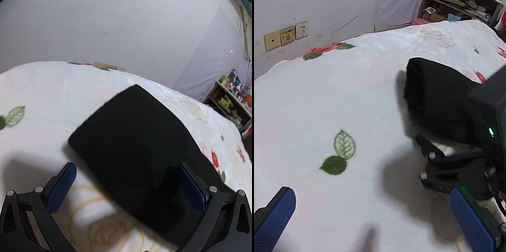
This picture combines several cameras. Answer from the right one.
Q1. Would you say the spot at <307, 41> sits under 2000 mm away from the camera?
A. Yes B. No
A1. A.

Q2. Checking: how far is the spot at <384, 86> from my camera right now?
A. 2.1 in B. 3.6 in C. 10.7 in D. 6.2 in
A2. C.

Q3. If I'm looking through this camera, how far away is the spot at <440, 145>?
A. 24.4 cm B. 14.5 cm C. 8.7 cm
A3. A.

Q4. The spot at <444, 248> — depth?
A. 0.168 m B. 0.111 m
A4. A.

